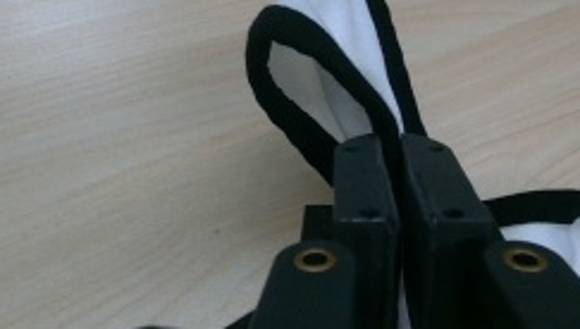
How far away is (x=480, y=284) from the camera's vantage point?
0.07 m

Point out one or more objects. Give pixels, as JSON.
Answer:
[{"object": "shoulder strap", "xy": [330, 58]}]

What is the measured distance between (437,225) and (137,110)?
0.398ft

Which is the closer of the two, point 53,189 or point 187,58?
point 53,189

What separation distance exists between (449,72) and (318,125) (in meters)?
0.08

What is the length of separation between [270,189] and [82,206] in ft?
0.17

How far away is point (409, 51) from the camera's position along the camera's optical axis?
7.46 inches

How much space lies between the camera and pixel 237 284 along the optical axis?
0.468 feet

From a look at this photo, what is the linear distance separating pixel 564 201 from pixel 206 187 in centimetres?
11.0

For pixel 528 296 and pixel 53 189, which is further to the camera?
pixel 53 189

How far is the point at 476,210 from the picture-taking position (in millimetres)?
74

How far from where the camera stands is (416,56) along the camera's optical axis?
0.618ft

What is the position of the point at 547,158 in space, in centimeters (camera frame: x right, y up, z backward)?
(8.8, 0.2, -16.9)

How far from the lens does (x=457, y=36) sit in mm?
195

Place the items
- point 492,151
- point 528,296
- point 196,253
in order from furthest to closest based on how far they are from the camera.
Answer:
point 492,151, point 196,253, point 528,296

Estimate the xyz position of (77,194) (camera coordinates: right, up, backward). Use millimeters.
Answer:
(-59, -8, -154)

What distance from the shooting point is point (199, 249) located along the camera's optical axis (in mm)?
147

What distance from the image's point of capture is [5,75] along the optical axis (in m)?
0.17
